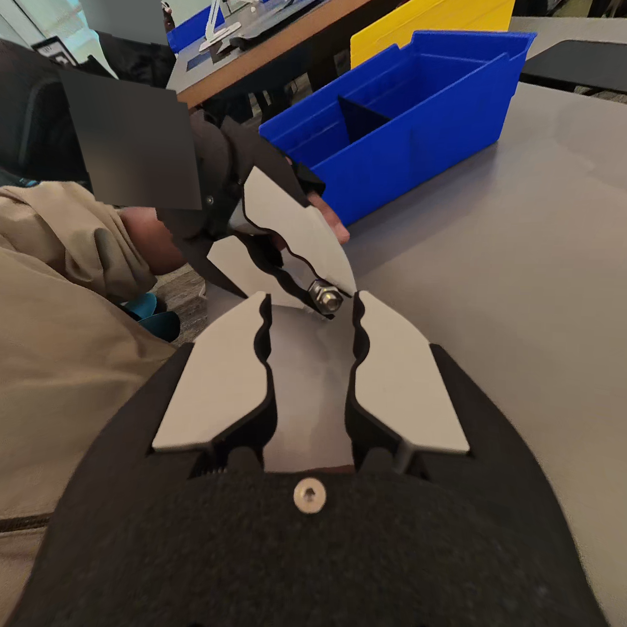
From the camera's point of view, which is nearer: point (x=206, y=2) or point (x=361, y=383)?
Point (x=361, y=383)
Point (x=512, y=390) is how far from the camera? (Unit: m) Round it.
0.20 meters
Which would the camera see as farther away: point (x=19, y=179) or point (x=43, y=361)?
Point (x=19, y=179)
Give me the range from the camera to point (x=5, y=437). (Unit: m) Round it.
0.19 meters
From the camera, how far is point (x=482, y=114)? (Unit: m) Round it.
0.31 meters
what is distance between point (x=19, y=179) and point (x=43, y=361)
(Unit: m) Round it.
3.29 meters
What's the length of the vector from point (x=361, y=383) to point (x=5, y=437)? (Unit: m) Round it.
0.26 meters
